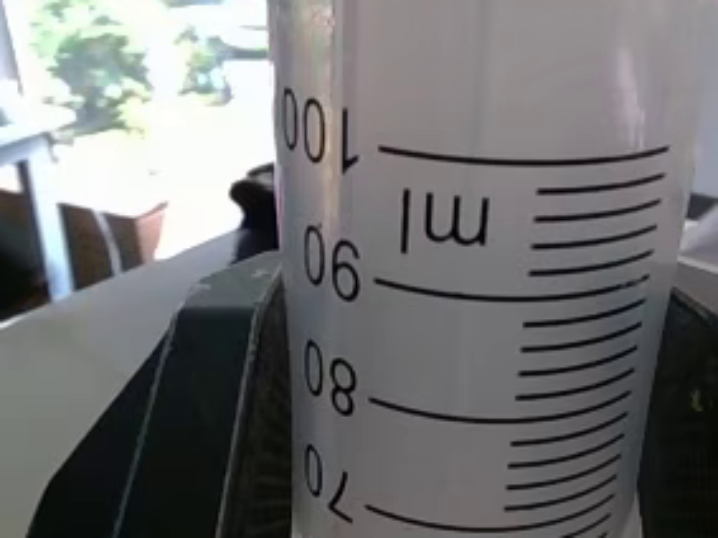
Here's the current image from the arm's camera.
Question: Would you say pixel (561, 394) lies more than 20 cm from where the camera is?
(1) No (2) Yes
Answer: (1) No

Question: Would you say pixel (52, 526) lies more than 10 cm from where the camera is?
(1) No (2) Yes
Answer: (1) No

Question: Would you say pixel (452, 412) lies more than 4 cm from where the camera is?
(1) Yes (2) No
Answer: (1) Yes

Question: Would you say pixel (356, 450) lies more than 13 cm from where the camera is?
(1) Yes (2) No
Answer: (2) No

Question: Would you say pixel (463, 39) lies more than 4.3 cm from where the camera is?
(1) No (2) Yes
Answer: (2) Yes

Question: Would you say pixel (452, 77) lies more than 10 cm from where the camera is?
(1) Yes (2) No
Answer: (2) No

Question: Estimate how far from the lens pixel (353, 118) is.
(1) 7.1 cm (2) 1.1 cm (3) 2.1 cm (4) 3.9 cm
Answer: (1) 7.1 cm

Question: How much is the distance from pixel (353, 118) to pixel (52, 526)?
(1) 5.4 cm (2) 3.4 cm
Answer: (2) 3.4 cm

